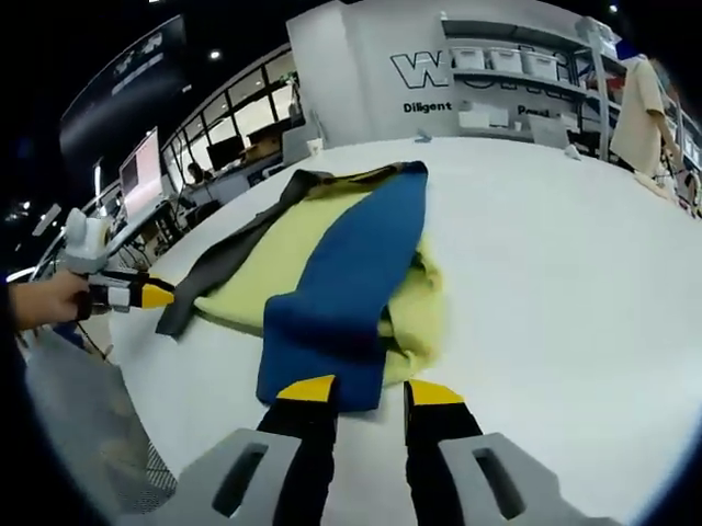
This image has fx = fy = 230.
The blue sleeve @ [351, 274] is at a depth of 0.17 m.
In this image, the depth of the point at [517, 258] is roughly 0.19 m.
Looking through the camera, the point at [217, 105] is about 3.01 m away.
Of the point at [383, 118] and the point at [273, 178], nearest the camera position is the point at [273, 178].
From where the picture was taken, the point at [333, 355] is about 0.14 m away.
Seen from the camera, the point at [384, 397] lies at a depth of 0.13 m.
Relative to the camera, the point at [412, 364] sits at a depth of 0.14 m.
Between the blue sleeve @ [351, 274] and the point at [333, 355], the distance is 0.06 m.
